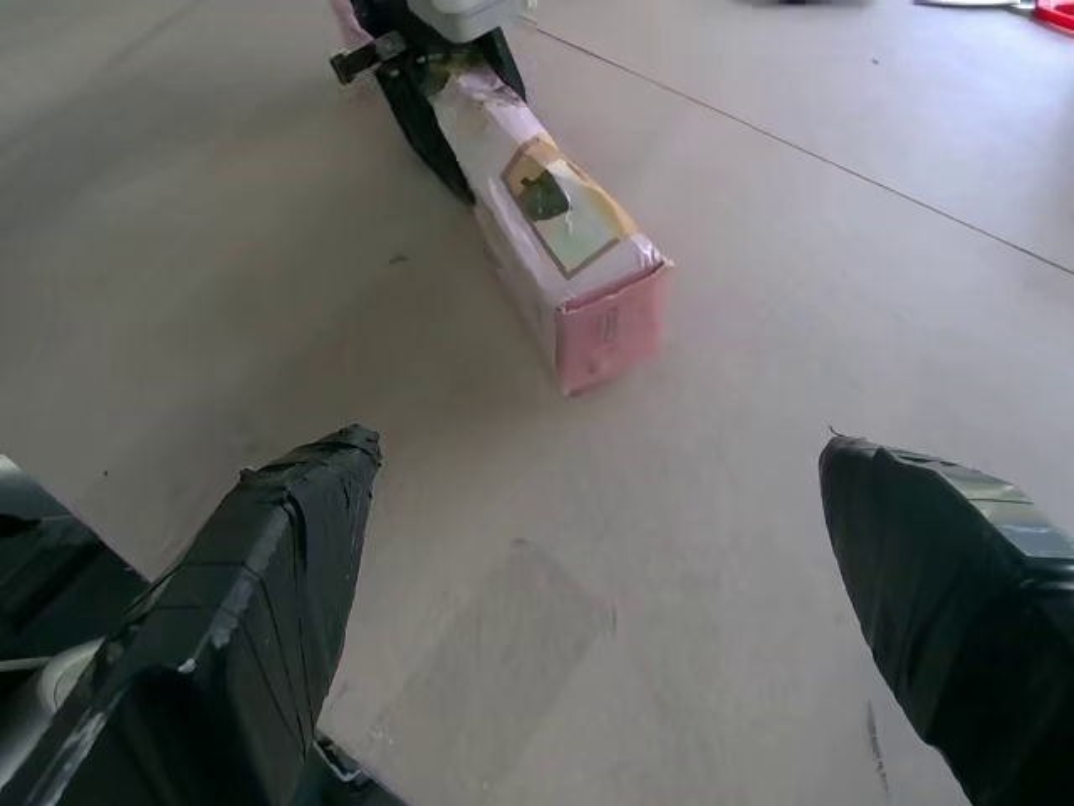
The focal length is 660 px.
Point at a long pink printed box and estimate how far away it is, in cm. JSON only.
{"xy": [583, 276], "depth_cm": 23.6}
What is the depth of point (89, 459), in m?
0.254
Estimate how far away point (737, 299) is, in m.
0.295
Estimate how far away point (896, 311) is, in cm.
29.3
